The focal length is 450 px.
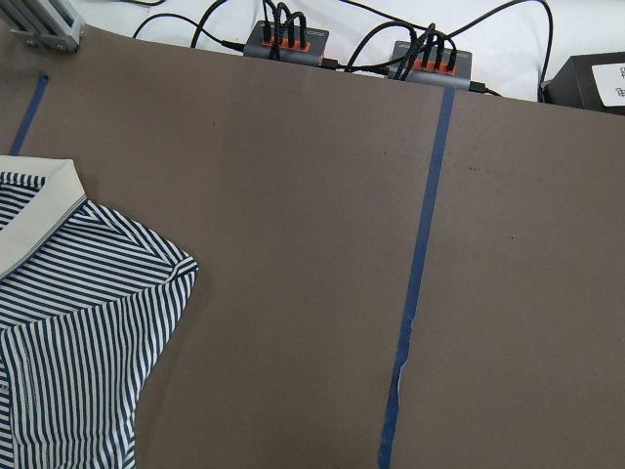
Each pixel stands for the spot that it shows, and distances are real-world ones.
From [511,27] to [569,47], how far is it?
2.91 inches

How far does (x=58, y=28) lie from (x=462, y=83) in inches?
16.63

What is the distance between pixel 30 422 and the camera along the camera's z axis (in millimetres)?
371

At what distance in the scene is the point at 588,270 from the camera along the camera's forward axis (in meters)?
0.384

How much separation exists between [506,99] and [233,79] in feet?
0.867

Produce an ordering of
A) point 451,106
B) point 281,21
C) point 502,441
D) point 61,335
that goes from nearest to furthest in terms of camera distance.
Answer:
1. point 502,441
2. point 61,335
3. point 451,106
4. point 281,21

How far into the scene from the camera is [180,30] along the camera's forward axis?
0.586 m

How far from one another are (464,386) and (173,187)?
31.0cm

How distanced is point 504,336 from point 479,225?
97 mm

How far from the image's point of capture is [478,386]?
365mm

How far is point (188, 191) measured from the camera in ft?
1.387

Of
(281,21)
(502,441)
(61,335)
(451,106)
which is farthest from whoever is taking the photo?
(281,21)

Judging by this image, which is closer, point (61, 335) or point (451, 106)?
point (61, 335)

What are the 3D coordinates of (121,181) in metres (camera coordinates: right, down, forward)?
(-0.183, -0.049, 0.430)

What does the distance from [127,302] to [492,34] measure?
52.0 cm

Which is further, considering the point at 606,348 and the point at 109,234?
the point at 109,234

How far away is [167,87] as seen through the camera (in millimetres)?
451

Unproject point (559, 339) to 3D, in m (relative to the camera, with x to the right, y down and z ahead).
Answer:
(0.202, 0.088, 0.371)

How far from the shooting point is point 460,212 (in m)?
0.403

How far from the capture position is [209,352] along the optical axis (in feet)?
1.259

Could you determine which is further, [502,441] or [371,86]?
[371,86]

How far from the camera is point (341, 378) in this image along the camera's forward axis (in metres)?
0.372

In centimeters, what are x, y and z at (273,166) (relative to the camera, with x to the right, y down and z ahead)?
(-3.7, -6.2, 42.4)
